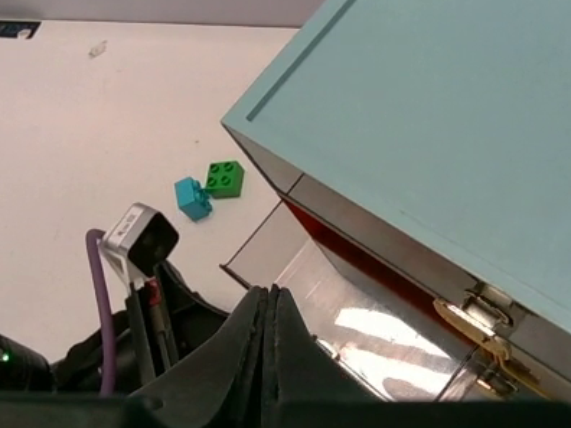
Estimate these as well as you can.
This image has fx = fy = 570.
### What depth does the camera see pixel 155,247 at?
Approximately 41.3 centimetres.

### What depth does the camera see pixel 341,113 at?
Approximately 28.4 centimetres.

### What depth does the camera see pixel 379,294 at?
Approximately 47.3 centimetres.

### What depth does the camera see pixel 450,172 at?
Approximately 24.8 centimetres.

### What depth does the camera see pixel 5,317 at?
Approximately 62.7 centimetres.

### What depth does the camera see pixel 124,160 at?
Approximately 67.3 centimetres.

